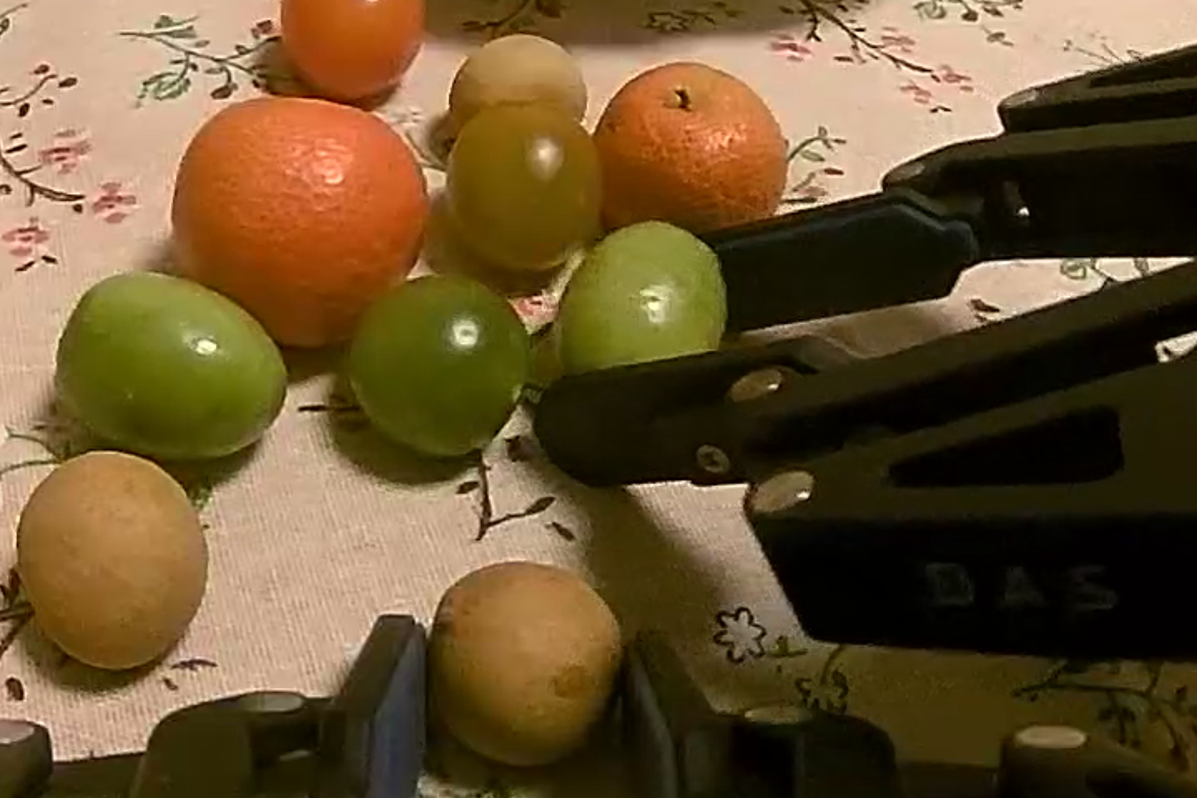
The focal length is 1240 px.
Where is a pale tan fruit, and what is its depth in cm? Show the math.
Position in the image: (514, 82)
Edge pixels: (450, 86), (583, 73)
Span in the image = sqrt((583 - 450)^2 + (86 - 73)^2) = 134 px
True span: about 2.6 cm
Depth = focal length * true span / span in the image = 1240 * 2.6 / 134 = 24.1 cm
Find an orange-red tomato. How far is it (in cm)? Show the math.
Position in the image: (356, 20)
Edge pixels: (280, 5), (425, 38)
Span in the image = sqrt((425 - 280)^2 + (38 - 5)^2) = 149 px
True span: about 3.0 cm
Depth = focal length * true span / span in the image = 1240 * 3.0 / 149 = 25.0 cm
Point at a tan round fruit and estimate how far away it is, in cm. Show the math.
Position in the image: (522, 664)
Edge pixels: (527, 561), (527, 770)
Span in the image = 770 - 561 = 209 px
True span: about 2.6 cm
Depth = focal length * true span / span in the image = 1240 * 2.6 / 209 = 15.4 cm
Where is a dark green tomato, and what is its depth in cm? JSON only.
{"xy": [439, 364], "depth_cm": 18.0}
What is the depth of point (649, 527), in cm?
18.8
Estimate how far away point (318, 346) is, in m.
0.201
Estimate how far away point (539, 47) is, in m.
0.235
